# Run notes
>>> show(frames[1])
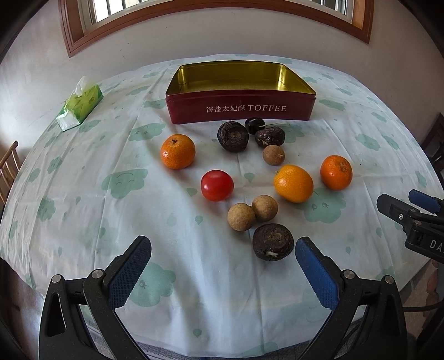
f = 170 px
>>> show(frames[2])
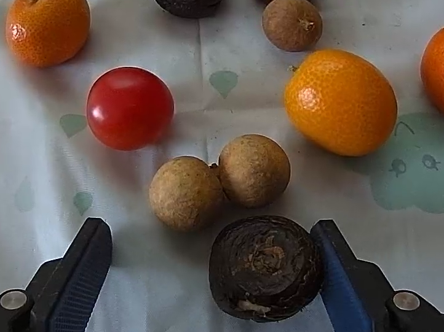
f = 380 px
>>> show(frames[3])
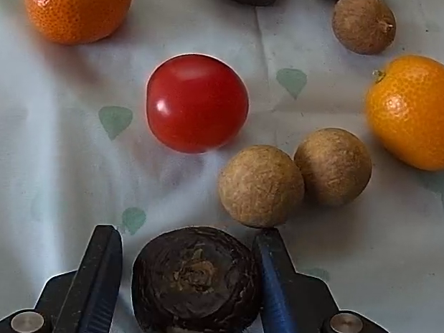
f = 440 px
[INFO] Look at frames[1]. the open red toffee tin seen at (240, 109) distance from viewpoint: 9.1 in
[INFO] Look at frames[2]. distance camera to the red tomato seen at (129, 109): 5.0 in
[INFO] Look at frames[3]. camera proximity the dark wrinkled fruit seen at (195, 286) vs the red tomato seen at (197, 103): the dark wrinkled fruit
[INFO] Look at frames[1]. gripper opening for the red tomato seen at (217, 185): 1.2 in
